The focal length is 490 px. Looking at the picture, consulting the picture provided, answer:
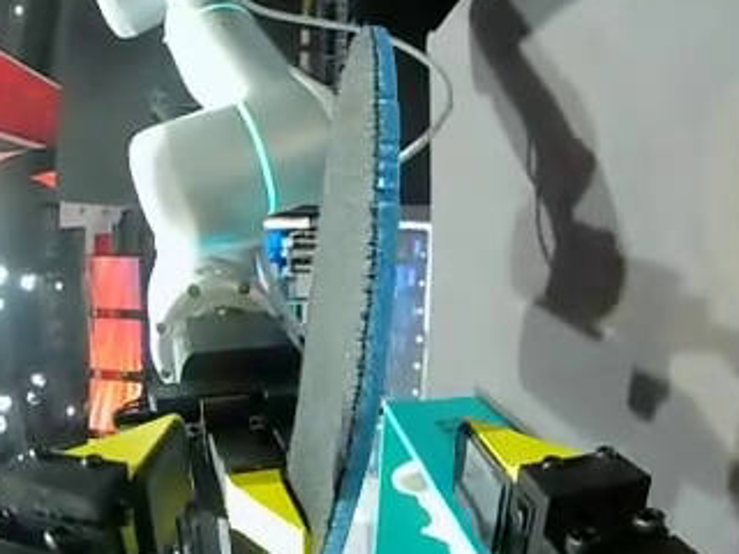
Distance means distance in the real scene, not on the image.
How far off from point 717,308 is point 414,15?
234.0 cm

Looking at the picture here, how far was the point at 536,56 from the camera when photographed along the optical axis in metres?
0.488

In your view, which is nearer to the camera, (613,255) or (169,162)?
(169,162)

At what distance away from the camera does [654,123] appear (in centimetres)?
32.0

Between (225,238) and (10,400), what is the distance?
598.8 cm

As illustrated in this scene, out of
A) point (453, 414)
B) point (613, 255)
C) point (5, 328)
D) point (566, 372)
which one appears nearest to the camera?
point (613, 255)

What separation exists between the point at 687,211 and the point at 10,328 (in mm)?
6044

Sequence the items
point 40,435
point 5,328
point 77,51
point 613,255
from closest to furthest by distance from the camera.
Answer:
1. point 613,255
2. point 77,51
3. point 5,328
4. point 40,435

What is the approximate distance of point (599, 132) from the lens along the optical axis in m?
0.396

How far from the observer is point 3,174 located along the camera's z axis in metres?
4.047

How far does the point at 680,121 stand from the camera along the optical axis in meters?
0.292

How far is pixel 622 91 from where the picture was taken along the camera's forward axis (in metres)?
0.353

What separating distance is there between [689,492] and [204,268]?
38.9 centimetres

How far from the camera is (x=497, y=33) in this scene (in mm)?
579

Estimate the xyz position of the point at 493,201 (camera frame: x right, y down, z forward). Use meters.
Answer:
(0.166, -0.099, 0.636)

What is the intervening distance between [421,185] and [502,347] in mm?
1885

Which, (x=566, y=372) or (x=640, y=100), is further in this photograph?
(x=566, y=372)

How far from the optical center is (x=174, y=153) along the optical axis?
1.104 ft

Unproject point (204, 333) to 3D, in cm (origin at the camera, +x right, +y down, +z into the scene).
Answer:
(-8.9, 3.1, 25.5)

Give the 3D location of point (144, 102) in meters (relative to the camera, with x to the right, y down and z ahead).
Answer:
(-1.088, -0.838, 2.084)

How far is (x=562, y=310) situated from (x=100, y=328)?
20.344ft

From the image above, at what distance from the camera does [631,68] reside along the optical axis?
13.23 inches
